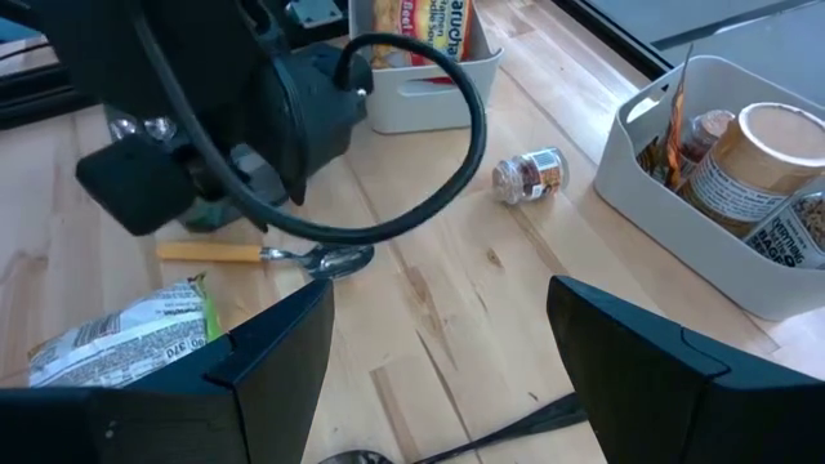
Is 21 inches more than the distance from the fingertips to the food packet near 431,26?

yes

whats the distance gripper tips -> the small jar near 531,174

approximately 10.5 inches

Tell me how much farther the gripper must advance to line up with the white bin near 777,290.

approximately 6.1 inches

Lateral offset, tool tip to the white bin near 777,290?

right: 9.4 inches

